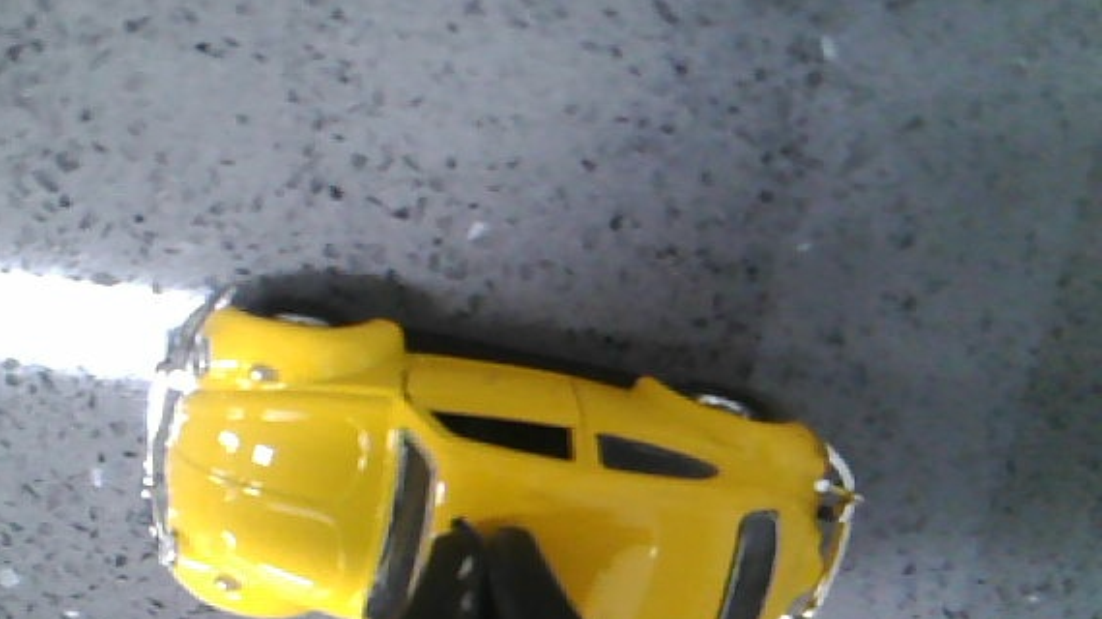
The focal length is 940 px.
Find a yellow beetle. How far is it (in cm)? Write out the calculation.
Pixel: (318, 449)
Edges: (149, 434), (836, 570)
Size in pixels = sqrt((836 - 149)**2 + (570 - 434)**2) = 700 px
Actual size ~ 10.5 cm
Depth = focal length * actual size / size in pixels = 940 * 10.5 / 700 = 14.1 cm
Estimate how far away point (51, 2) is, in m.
0.14
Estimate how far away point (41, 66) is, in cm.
14.5
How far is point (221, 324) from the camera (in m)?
0.14
